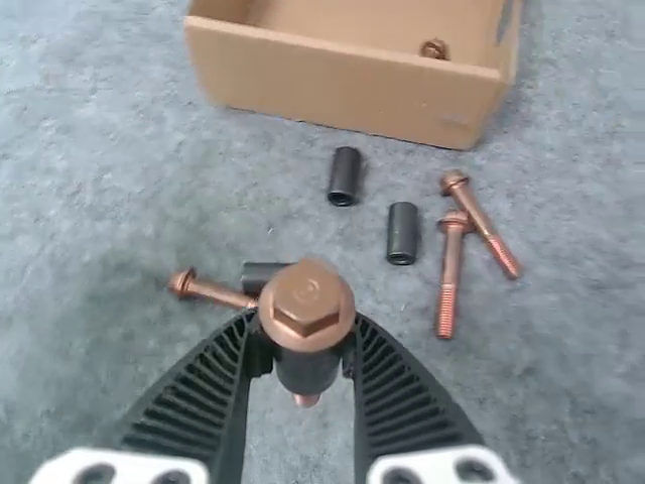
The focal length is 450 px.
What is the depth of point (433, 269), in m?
0.271
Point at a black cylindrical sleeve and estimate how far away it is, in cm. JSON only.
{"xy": [300, 372], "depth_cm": 12.0}
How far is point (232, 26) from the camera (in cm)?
26.0
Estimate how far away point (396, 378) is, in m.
0.100
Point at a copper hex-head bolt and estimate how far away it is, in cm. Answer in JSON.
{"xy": [304, 298], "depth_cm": 11.1}
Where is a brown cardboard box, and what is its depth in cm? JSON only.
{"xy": [343, 85], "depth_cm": 27.2}
